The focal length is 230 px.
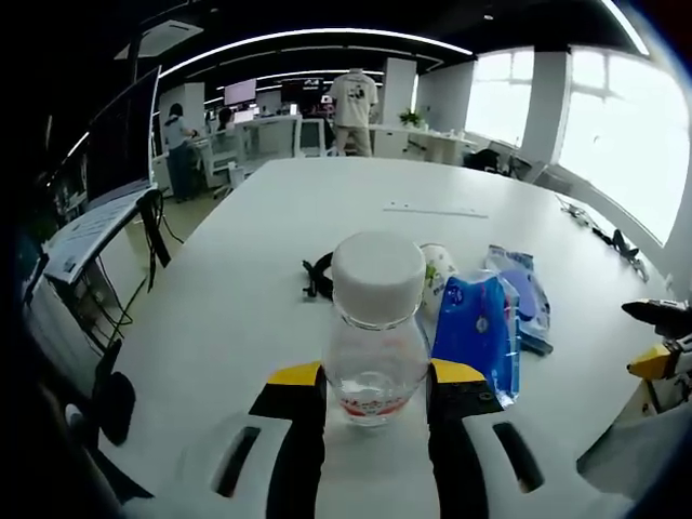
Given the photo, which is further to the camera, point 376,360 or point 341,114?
point 341,114

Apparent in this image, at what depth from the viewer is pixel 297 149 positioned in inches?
54.79

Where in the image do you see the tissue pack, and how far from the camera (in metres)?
(476, 330), 0.210 metres

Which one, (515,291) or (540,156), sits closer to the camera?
(515,291)

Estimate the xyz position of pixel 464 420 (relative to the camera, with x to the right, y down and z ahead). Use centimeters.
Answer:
(3.0, 4.8, 5.5)

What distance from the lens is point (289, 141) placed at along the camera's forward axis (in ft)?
4.287

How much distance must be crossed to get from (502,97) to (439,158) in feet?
5.317

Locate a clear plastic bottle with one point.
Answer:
[375, 351]

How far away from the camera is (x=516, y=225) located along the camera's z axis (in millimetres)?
538

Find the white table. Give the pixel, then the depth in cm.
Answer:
[323, 205], 51.3 cm

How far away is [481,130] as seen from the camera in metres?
3.178

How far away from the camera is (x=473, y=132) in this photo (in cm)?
337.6

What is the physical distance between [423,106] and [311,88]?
3980 millimetres

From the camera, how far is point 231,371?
0.195m

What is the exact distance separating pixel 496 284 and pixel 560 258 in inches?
16.74

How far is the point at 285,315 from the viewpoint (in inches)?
10.42

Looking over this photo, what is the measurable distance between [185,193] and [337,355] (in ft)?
12.283

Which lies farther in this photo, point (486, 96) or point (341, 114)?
point (486, 96)

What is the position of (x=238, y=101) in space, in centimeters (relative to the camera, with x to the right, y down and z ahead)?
(-181.9, -232.2, 218.3)

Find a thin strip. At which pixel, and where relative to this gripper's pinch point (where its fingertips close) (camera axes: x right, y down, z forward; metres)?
(436, 211), offset (0.170, -0.187, 0.411)

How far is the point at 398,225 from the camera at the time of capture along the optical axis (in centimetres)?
46.3
